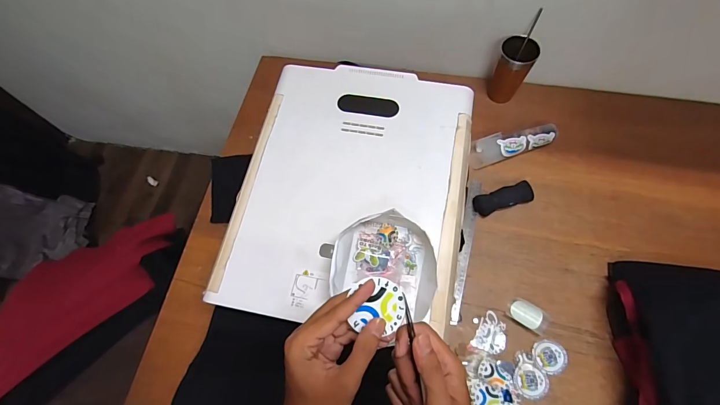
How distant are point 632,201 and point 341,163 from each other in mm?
640

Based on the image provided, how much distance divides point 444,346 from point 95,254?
1.033m

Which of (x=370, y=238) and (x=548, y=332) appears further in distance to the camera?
(x=548, y=332)

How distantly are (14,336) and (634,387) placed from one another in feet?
4.832

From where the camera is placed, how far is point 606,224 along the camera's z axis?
74.4cm

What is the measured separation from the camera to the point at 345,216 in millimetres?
607

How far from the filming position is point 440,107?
674 millimetres

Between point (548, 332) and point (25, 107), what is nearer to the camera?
point (548, 332)

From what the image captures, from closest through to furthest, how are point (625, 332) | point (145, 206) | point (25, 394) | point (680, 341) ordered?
point (680, 341) → point (625, 332) → point (25, 394) → point (145, 206)

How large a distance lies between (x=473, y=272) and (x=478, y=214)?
0.133 m

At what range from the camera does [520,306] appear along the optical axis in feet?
2.244

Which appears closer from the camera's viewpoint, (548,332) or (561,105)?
(548,332)

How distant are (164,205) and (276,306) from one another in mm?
1460

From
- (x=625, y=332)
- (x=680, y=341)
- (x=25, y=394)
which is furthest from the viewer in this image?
(x=25, y=394)

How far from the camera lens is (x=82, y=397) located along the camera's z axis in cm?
85.5

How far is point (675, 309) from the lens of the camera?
22.37 inches

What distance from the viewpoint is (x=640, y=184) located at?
2.520 feet

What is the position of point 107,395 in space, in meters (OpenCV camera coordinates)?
(-0.659, 0.505, 0.899)

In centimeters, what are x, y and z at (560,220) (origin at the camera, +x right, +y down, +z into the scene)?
(44.5, 4.0, 76.2)

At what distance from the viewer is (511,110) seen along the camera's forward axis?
2.853ft

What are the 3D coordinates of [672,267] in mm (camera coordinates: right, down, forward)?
(530, 111, 584)

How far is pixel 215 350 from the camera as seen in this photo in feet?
2.041

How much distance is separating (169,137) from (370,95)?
1.532 metres
